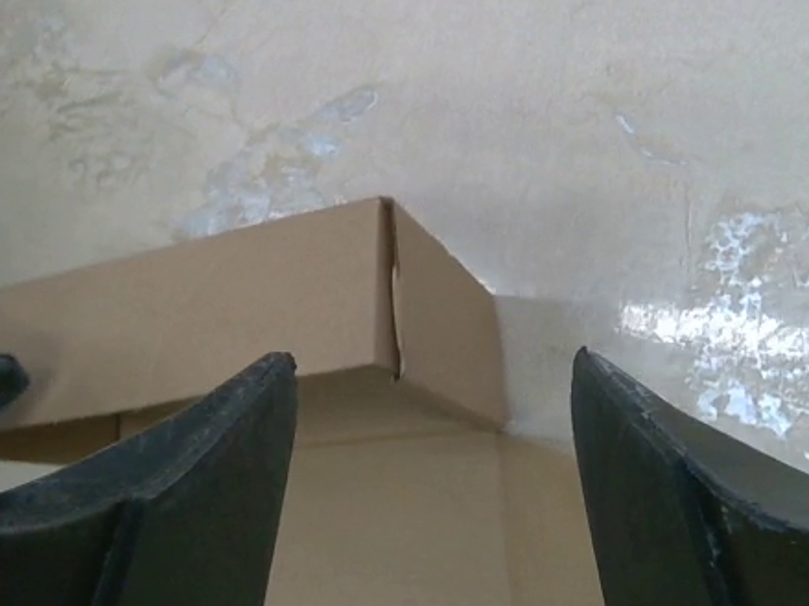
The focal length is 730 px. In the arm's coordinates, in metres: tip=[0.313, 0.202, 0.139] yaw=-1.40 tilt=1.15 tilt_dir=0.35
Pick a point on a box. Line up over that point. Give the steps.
Box: pixel (435, 581)
Spot straight below the gripper: (555, 407)
Error right in the picture ≈ -0.047 m
Error up in the picture ≈ -0.061 m
Picture right, in the arm's axes = (cos(yaw), sin(yaw)) = (cos(-1.40), sin(-1.40)) = (0.170, -0.985)
Picture up, in the arm's axes = (-sin(yaw), cos(yaw)) = (0.985, 0.170)
Move = error right · picture right + error up · picture up = -0.047 · (0.170, -0.985) + (-0.061) · (0.985, 0.170) = (-0.068, 0.036) m
Goal = tip + move = (0.313, 0.202) + (-0.068, 0.036) = (0.245, 0.238) m
Distance to move = √((-0.068)² + 0.036²) = 0.077 m
Lined up already (within 0.02 m)? 0.077 ≥ 0.02, so no
